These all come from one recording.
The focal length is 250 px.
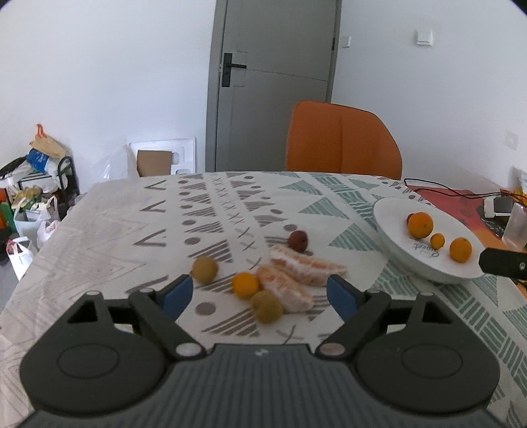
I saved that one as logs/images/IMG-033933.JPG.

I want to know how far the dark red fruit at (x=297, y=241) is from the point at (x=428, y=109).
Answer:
1051 millimeters
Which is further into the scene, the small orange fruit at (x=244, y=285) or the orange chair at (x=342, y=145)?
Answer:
the orange chair
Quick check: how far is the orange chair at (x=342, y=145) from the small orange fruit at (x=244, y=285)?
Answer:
737 millimeters
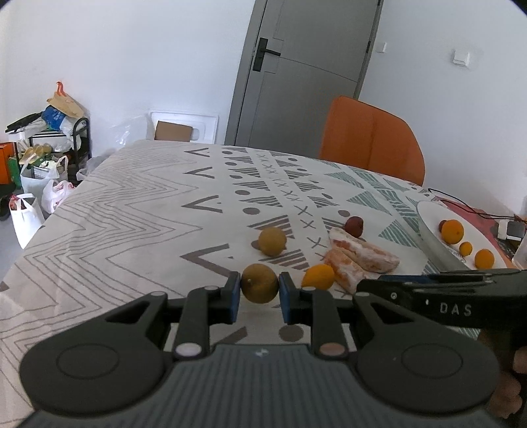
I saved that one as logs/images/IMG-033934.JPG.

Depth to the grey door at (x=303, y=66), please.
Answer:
1385 millimeters
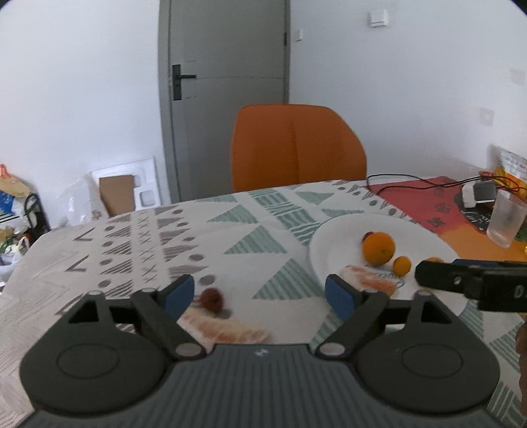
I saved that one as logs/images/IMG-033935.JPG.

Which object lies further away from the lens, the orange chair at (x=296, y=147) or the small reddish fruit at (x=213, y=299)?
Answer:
the orange chair
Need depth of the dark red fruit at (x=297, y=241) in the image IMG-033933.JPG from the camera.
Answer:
283 millimeters
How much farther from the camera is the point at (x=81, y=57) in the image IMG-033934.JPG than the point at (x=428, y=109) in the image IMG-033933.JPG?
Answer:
174 millimeters
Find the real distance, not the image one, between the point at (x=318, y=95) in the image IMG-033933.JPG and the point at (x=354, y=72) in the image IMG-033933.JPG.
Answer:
342 millimeters
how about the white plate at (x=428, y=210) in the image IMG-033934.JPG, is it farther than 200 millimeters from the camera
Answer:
yes
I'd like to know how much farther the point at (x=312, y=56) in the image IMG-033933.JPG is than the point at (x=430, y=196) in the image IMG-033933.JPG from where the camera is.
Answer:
888 millimeters
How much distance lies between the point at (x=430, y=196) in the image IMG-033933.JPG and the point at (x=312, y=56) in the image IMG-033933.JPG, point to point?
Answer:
1408 millimeters
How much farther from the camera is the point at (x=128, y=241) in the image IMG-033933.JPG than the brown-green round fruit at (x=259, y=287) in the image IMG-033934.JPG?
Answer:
124 millimeters
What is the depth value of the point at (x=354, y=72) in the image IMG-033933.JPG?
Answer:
1305 millimeters
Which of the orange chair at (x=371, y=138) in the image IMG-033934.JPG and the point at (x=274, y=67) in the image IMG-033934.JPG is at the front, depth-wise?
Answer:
the orange chair at (x=371, y=138) in the image IMG-033934.JPG
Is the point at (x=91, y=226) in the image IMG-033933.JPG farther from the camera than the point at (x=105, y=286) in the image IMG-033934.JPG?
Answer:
yes
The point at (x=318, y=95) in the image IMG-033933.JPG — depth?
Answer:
1585 millimeters
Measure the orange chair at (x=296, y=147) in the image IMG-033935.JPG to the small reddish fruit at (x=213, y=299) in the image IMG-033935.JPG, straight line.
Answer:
639 millimeters
